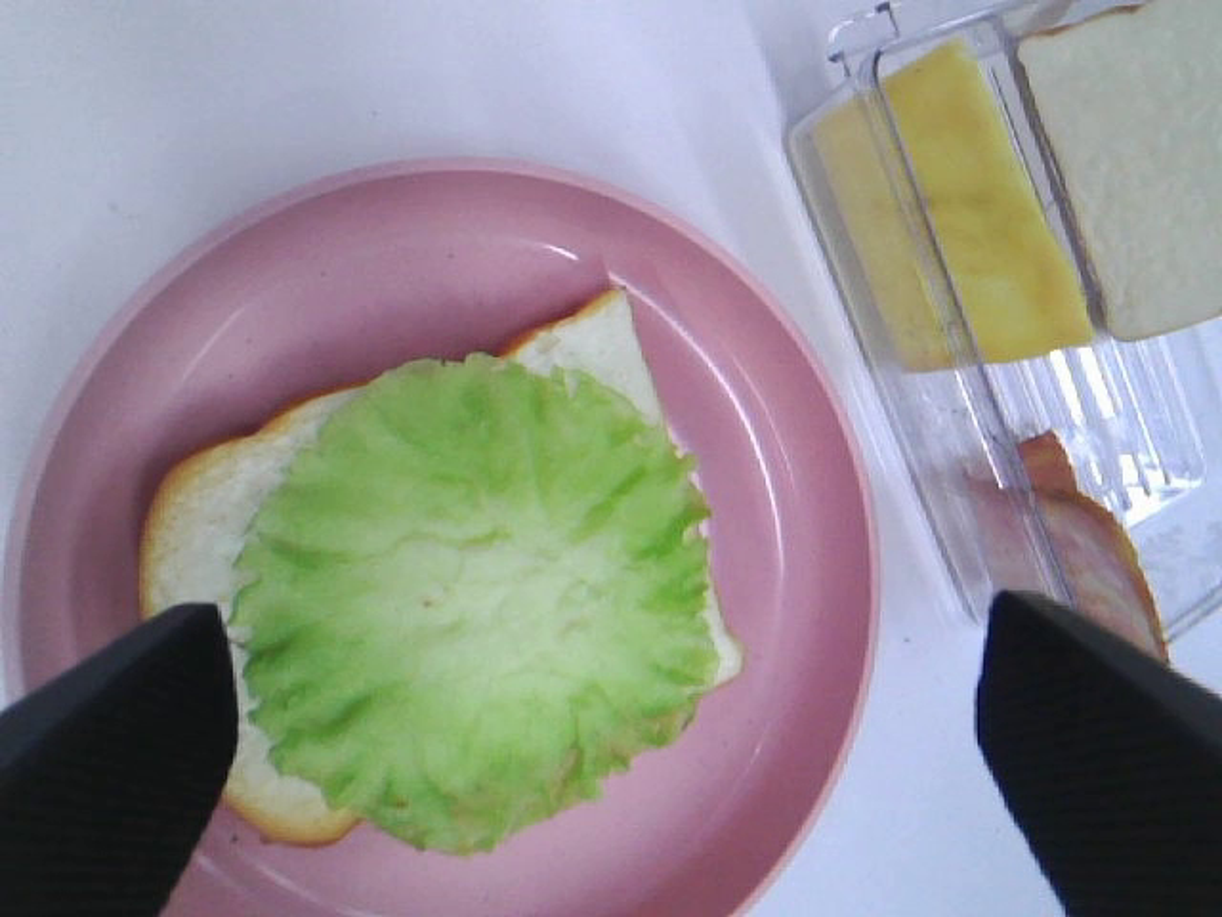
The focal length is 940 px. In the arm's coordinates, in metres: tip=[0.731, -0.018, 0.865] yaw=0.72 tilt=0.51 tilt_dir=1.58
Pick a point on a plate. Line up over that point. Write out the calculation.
Plate: at (363, 272)
Spot straight below the gripper: (441, 556)
Offset right in the picture ~ -0.017 m
Offset up in the picture ~ 0.068 m
Picture right, in the arm's axes = (cos(yaw), sin(yaw)) = (cos(0.72), sin(0.72)) = (0.752, 0.659)
Picture up, in the arm's axes = (-sin(yaw), cos(yaw)) = (-0.659, 0.752)
Move = offset right * picture right + offset up * picture up = -0.017 * (0.752, 0.659) + 0.068 * (-0.659, 0.752) = (-0.058, 0.040) m
Target = tip + move = (0.731, -0.018) + (-0.058, 0.040) = (0.673, 0.022) m
Length of the move = sqrt((-0.058)**2 + 0.040**2) = 0.070 m
Lined up already (within 0.02 m)? 0.070 >= 0.02, so no
